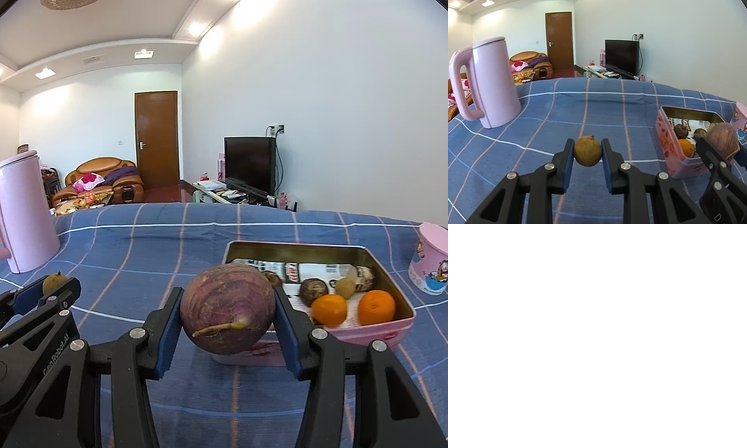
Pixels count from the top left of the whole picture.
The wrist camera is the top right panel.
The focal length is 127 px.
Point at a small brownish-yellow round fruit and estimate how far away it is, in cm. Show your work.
Location: (588, 151)
Opposite edges: (586, 135), (589, 167)
Apparent size = √((589 − 586)² + (167 − 135)²) = 32 px
True size ≈ 2.9 cm
Depth = focal length × true size / apparent size = 127 × 2.9 / 32 = 11.5 cm
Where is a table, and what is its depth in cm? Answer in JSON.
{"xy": [550, 118], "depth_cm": 29.0}
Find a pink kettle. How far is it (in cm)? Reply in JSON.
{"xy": [488, 85], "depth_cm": 21.9}
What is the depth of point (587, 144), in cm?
10.8
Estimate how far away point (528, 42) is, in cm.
328.7
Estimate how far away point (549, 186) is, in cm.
6.2
